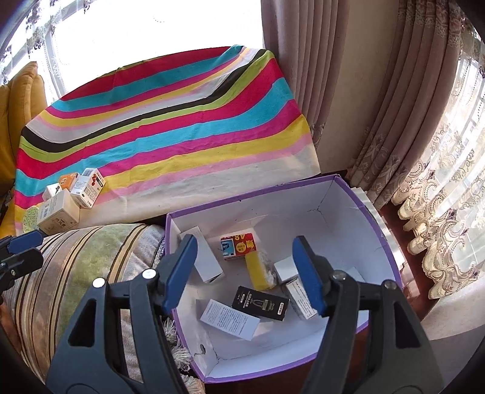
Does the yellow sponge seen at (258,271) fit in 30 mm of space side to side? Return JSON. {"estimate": false}
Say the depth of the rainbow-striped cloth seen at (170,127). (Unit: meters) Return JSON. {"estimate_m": 0.409}
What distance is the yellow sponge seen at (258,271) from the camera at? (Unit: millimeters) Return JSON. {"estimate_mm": 264}
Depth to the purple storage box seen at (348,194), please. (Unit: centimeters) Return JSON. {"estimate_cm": 28.6}
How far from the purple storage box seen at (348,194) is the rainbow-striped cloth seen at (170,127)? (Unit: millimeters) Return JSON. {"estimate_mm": 409}
